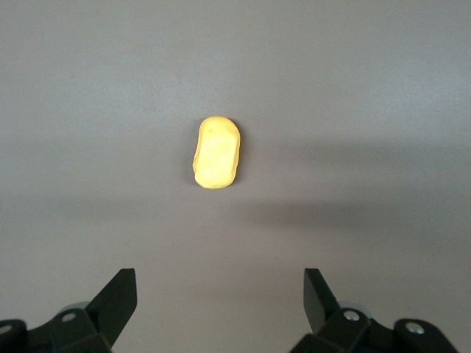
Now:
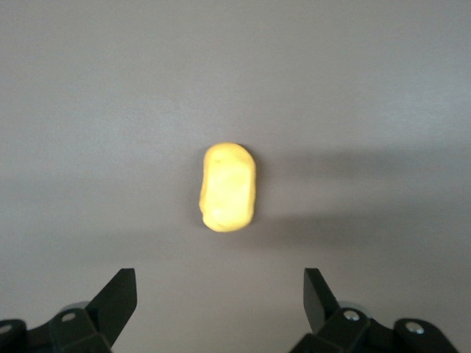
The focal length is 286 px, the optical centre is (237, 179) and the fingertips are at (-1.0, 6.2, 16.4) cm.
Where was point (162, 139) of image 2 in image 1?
[165, 108]
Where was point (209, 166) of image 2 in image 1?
[203, 134]
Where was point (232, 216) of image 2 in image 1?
[219, 176]
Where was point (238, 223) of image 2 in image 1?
[223, 181]
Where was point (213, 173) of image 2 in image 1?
[206, 140]
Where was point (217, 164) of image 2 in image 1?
[209, 133]
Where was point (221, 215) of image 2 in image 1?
[210, 175]
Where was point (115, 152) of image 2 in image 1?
[124, 116]
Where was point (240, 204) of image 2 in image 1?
[225, 166]
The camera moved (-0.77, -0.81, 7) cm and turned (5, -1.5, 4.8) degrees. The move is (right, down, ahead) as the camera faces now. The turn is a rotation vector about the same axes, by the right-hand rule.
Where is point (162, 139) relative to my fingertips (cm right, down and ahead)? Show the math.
Same point in image 1: (165, 108)
Lens distortion: small
Without the rotation = (165, 108) rotated by (-5, 1.5, -4.8) degrees = (170, 140)
Disparity in x = 170 - 162 = 8 px, too small to triangulate
Depth by eye ≈ 32.5 cm
Right of the camera = (x - centre x) × depth / focal length = (162 - 237) × 32.5 / 286 = -8.5 cm
Down from the camera = (y - centre y) × depth / focal length = (139 - 179) × 32.5 / 286 = -4.5 cm
From the fingertips = (right, down, depth) - fingertips = (-8.5, -4.5, 32.5) - (-1.0, 6.2, 16.4) = (-7.5, -10.7, 16.1) cm
Between the fingers? no
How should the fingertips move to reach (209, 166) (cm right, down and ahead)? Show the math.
Same point in image 1: (203, 134)
Lens distortion: small
Without the rotation = (203, 134) rotated by (-5, 1.5, -4.8) degrees = (208, 162)
Disparity in y = 162 - 166 = -4 px, too small to triangulate
Depth by eye ≈ 27.9 cm
Right of the camera = (x - centre x) × depth / focal length = (209 - 237) × 27.9 / 286 = -2.7 cm
Down from the camera = (y - centre y) × depth / focal length = (166 - 179) × 27.9 / 286 = -1.3 cm
From the fingertips = (right, down, depth) - fingertips = (-2.7, -1.3, 27.9) - (-1.0, 6.2, 16.4) = (-1.7, -7.5, 11.5) cm
Between the fingers? no
